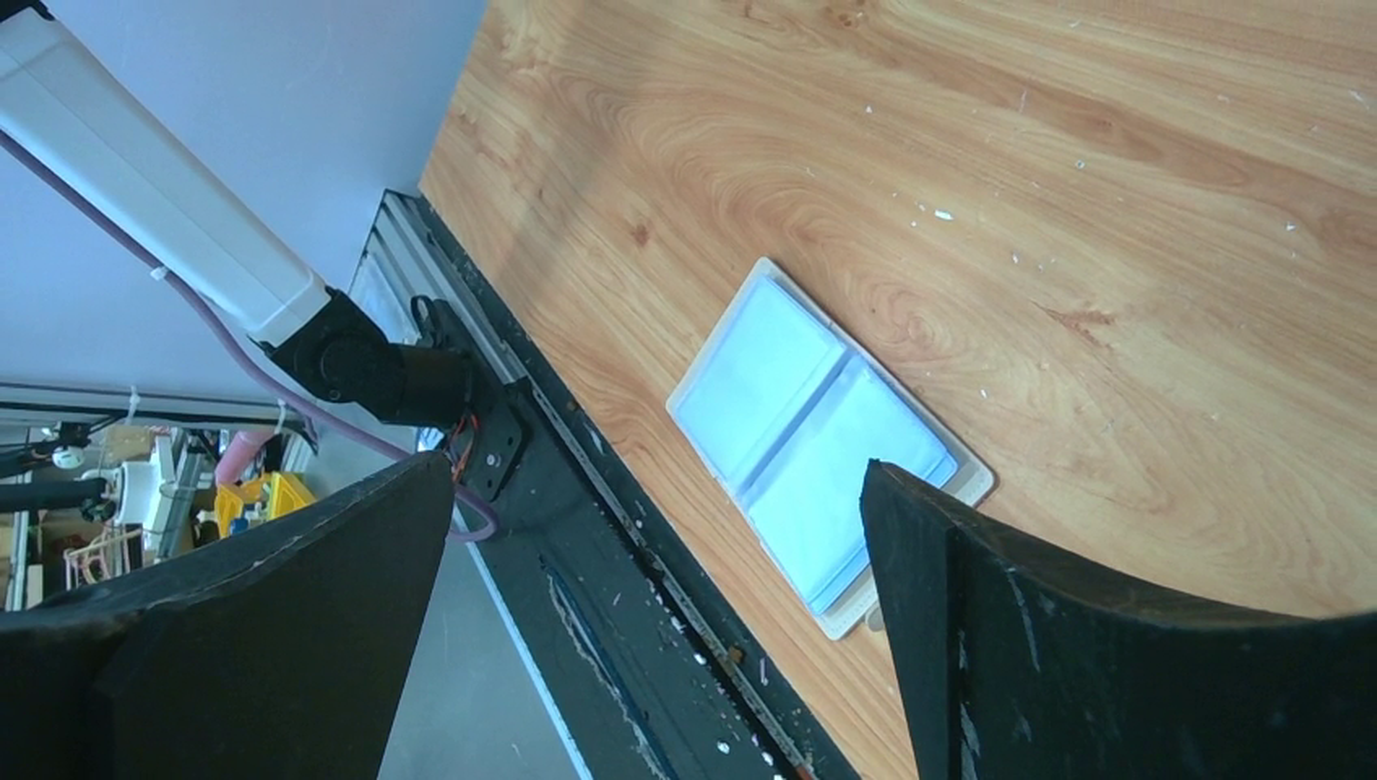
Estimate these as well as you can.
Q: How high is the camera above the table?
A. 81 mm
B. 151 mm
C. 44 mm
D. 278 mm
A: D
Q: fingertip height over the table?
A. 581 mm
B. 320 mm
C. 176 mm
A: C
